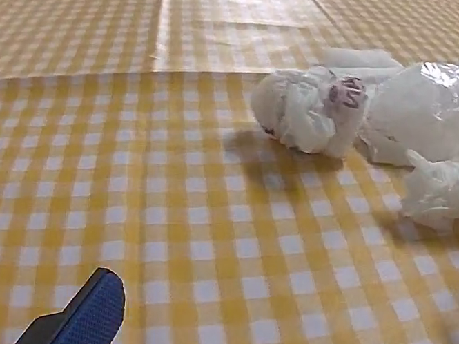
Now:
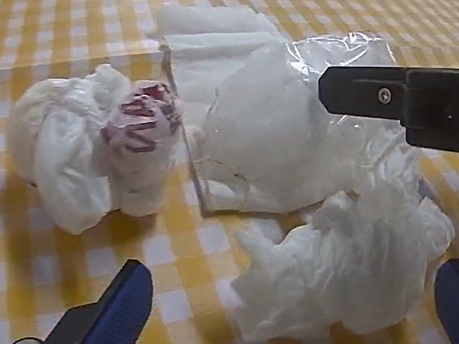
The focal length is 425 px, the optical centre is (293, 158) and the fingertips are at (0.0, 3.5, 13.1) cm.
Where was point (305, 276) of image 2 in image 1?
[442, 178]
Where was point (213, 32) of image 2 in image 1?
[361, 67]
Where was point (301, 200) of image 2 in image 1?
[433, 154]
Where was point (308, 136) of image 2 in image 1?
[438, 115]
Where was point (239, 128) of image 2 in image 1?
[392, 110]
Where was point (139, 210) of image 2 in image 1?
[335, 152]
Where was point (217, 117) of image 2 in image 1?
[376, 105]
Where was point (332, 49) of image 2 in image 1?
[450, 70]
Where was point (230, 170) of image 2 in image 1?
[386, 136]
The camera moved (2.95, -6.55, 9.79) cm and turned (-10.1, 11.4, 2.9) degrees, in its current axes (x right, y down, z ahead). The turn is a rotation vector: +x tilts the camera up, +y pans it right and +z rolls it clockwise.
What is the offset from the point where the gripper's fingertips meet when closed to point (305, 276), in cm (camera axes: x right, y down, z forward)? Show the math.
In image 1: (442, 178)
Lens distortion: small
Without the rotation = (442, 178) rotated by (10.1, -11.4, -2.9) degrees = (352, 98)
Parallax in y = 98 - 276 = -178 px
Pixels from centre = 98 - 158 = -60 px
Depth = (focal length * move down - pixels from centre * move ahead) / parallax = (425 * (-6.55) - (-60) * 9.79) / (-178) = (-2783.75 - (-587.4)) / (-178) = -2196.35 / (-178) = 12.3 cm
Right of the camera = (x - centre x) * depth / focal length = (305 - 293) * 12.3 / 425 = 0.3 cm
Down from the camera = (y - centre y) * depth / focal length = (276 - 158) * 12.3 / 425 = 3.4 cm
From the fingertips = (right, down, depth) - fingertips = (0.3, 3.4, 12.3) - (0.0, 3.5, 13.1) = (0.3, -0.1, -0.8) cm
Would closing now pinch that exact spot? yes
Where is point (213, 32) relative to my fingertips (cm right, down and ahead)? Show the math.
In image 1: (361, 67)
Lens distortion: too large to triangulate
Depth by eye ~ 23.5 cm
Right of the camera ~ -4.6 cm
Down from the camera ~ -7.2 cm
From the fingertips = (right, down, depth) - fingertips = (-4.6, -7.2, 23.5) - (0.0, 3.5, 13.1) = (-4.6, -10.7, 10.4) cm
Would closing now pinch that exact spot? no
